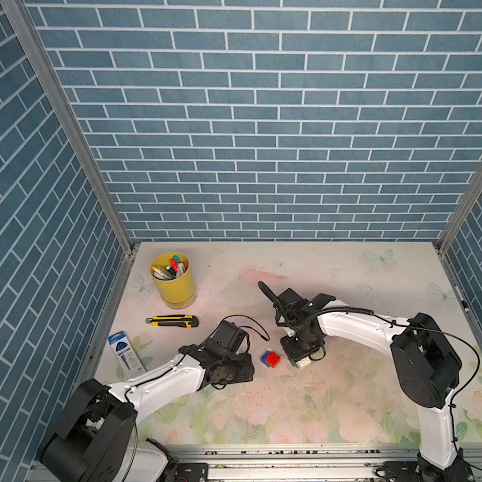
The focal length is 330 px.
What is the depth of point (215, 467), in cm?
78.2
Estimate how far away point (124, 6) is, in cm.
72.0
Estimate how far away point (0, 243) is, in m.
0.68
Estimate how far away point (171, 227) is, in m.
1.21
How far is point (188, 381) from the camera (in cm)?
58.4
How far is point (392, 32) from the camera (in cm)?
75.2
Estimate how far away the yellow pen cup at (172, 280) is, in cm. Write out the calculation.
Edge pixels: (167, 252), (177, 309)
Physical size ≈ 17.8 cm
Apparent size = √((177 - 167)² + (309 - 252)²) = 58 px
Depth = focal length · physical size / apparent size = 330 · 17.8 / 58 = 101.3 cm
